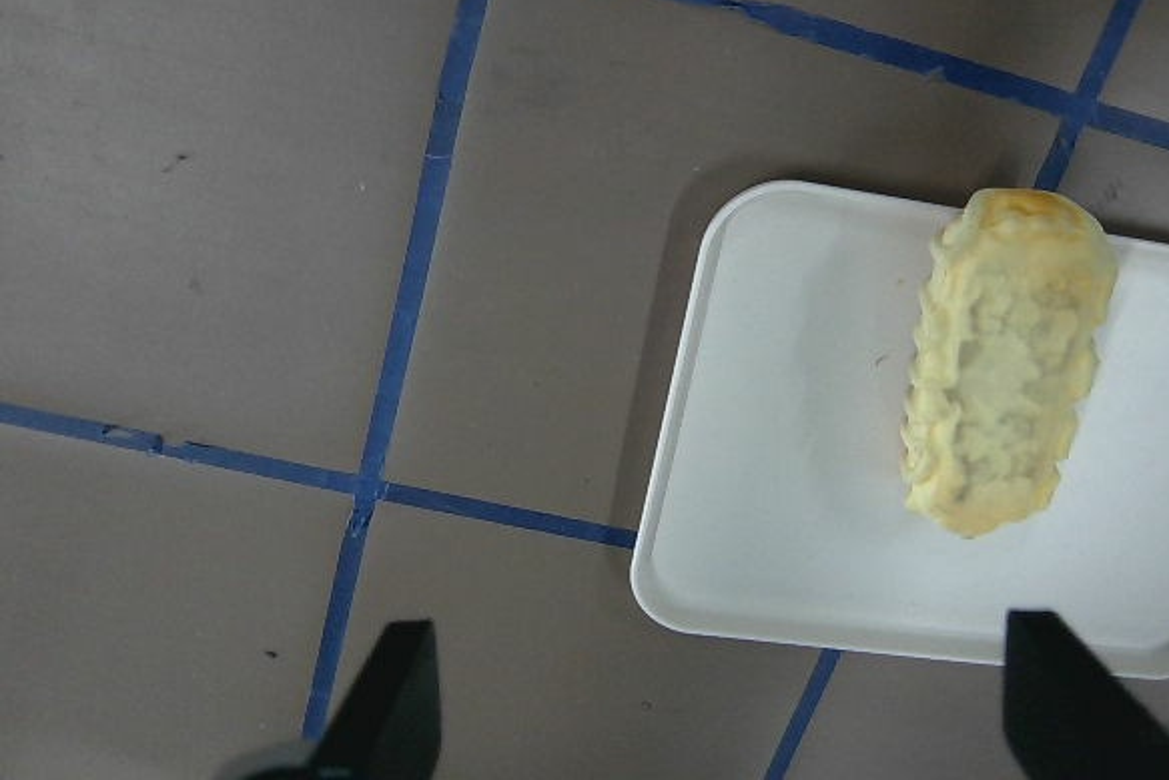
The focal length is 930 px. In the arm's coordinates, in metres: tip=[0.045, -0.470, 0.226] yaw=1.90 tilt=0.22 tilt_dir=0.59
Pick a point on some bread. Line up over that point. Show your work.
Bread: at (1017, 289)
Going straight down, the gripper lands at: (640, 261)
Offset right in the picture ≈ 0.133 m
Offset up in the picture ≈ -0.002 m
Picture right, in the arm's axes = (cos(yaw), sin(yaw)) = (cos(1.90), sin(1.90)) = (-0.323, 0.946)
Picture up, in the arm's axes = (-sin(yaw), cos(yaw)) = (-0.946, -0.323)
Move = offset right × picture right + offset up × picture up = 0.133 × (-0.323, 0.946) + (-0.002) × (-0.946, -0.323) = (-0.041, 0.126) m
Goal = tip + move = (0.045, -0.470) + (-0.041, 0.126) = (0.004, -0.344) m
Distance to move = √((-0.041)² + 0.126²) = 0.133 m
Already lined up (within 0.02 m)? 0.133 ≥ 0.02, so no
